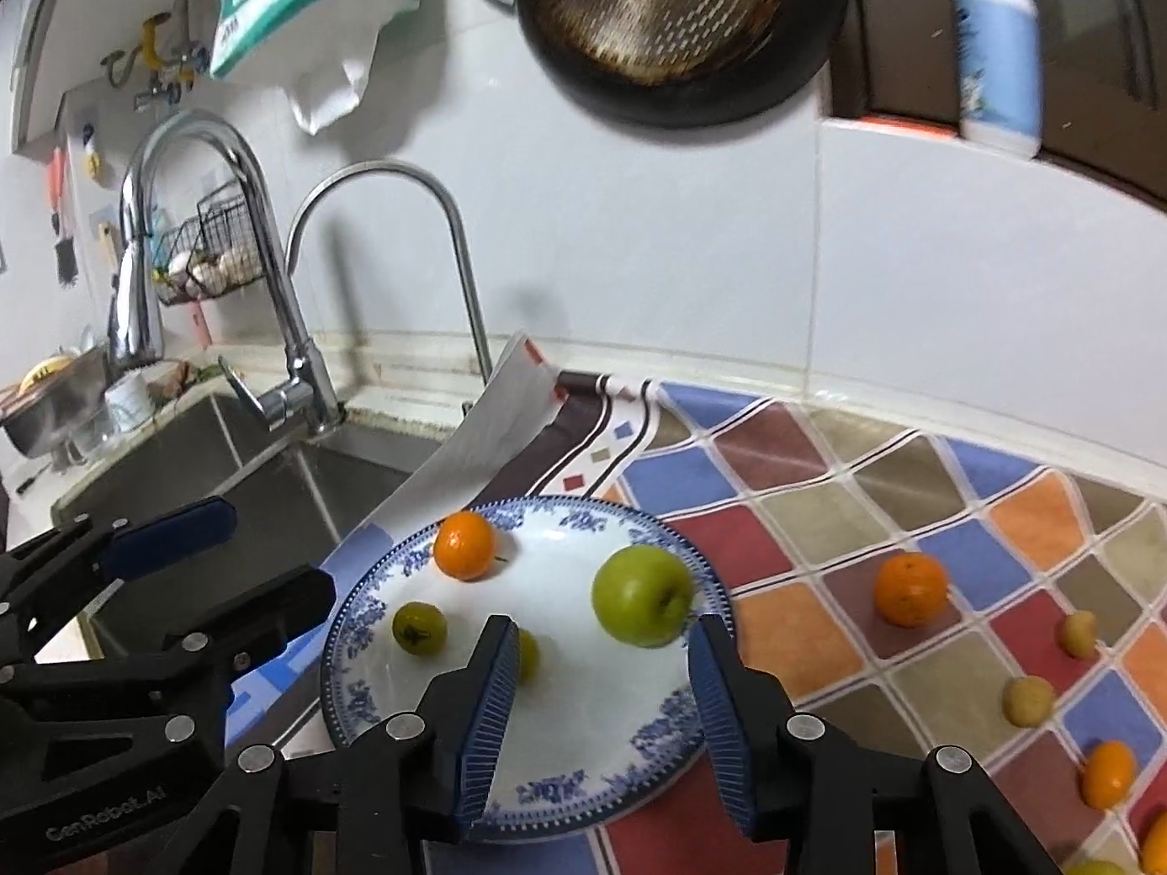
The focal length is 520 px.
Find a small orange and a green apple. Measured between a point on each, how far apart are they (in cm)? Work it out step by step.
Small orange: pixel (912, 580), depth ≈ 23.0 cm
Green apple: pixel (640, 587), depth ≈ 23.3 cm
Offset in the image plane ≈ 14.2 cm
Depth offset = 23.3 - 23.0 = 0.3 cm
Straight-line distance = √(offset in the image plane² + depth offset²) = √(14.2² + 0.3²) = 14.2 cm
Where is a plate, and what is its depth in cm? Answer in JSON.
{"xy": [603, 720], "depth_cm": 22.0}
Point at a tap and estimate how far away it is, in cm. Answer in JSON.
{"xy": [318, 398], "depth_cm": 51.0}
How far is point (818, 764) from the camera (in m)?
0.07
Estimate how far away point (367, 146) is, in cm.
40.0
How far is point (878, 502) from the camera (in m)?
0.32
